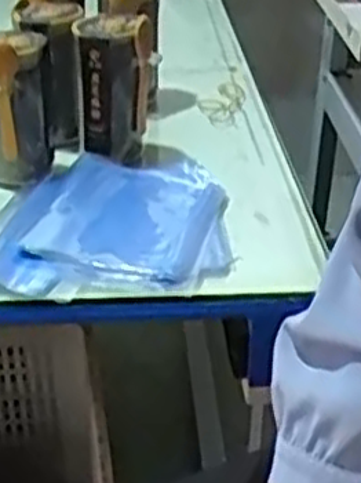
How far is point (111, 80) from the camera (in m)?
0.834
